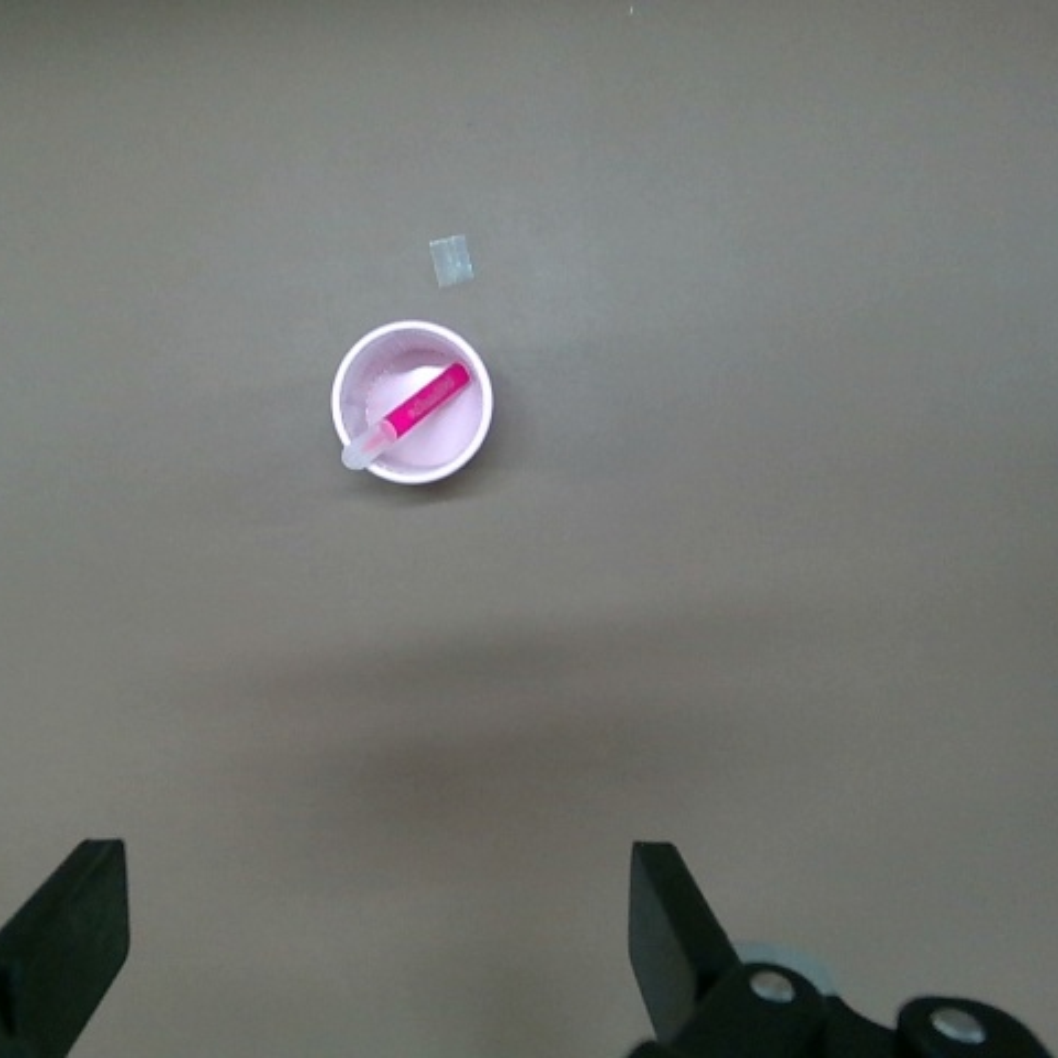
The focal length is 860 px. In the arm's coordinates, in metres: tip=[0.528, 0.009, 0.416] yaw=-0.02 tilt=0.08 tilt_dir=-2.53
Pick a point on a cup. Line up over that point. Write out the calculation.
Cup: pixel (463, 444)
Where the gripper would land: (463, 545)
Gap right in the picture ≈ 0.002 m
Gap up in the picture ≈ 0.068 m
Picture right, in the arm's axes = (cos(yaw), sin(yaw)) = (cos(-0.02), sin(-0.02)) = (1.000, -0.020)
Picture up, in the arm's axes = (-sin(yaw), cos(yaw)) = (0.020, 1.000)
Move = gap right × picture right + gap up × picture up = 0.002 × (1.000, -0.020) + 0.068 × (0.020, 1.000) = (0.003, 0.068) m
New position = tip + move = (0.528, 0.009) + (0.003, 0.068) = (0.531, 0.077) m
Distance to move = √(0.003² + 0.068²) = 0.068 m
Already lined up (within 0.02 m)? 0.068 ≥ 0.02, so no
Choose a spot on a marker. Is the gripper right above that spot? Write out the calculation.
Marker: pixel (426, 406)
Where the gripper would land: (463, 545)
Gap right in the picture ≈ -0.020 m
Gap up in the picture ≈ 0.092 m
Picture right, in the arm's axes = (cos(yaw), sin(yaw)) = (cos(-0.02), sin(-0.02)) = (1.000, -0.020)
Picture up, in the arm's axes = (-sin(yaw), cos(yaw)) = (0.020, 1.000)
Move = gap right × picture right + gap up × picture up = -0.020 × (1.000, -0.020) + 0.092 × (0.020, 1.000) = (-0.018, 0.092) m
New position = tip + move = (0.528, 0.009) + (-0.018, 0.092) = (0.510, 0.101) m
Distance to move = √((-0.018)² + 0.092²) = 0.094 m
Lined up (within 0.02 m)? 0.094 ≥ 0.02, so no
